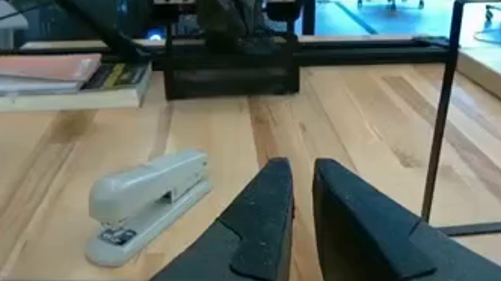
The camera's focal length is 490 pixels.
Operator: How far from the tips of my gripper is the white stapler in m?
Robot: The gap is 0.276 metres.
